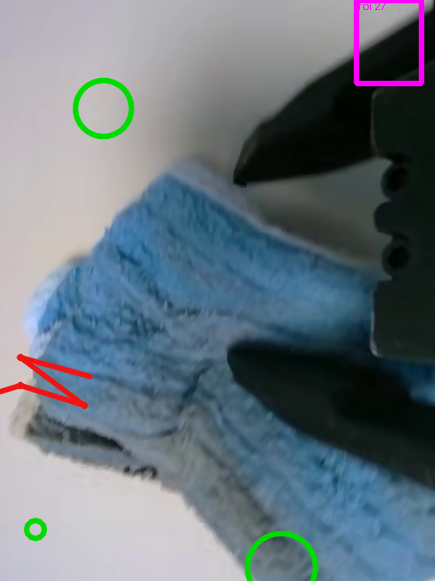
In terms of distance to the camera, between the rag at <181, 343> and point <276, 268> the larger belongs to the rag at <181, 343>.
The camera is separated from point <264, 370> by 9.9 cm.
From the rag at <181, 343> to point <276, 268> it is 4.3 cm.
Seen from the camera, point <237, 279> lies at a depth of 10.6 cm.
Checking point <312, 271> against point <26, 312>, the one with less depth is point <312, 271>.
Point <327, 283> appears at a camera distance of 9.9 cm.
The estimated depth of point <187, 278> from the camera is 11.2 cm.
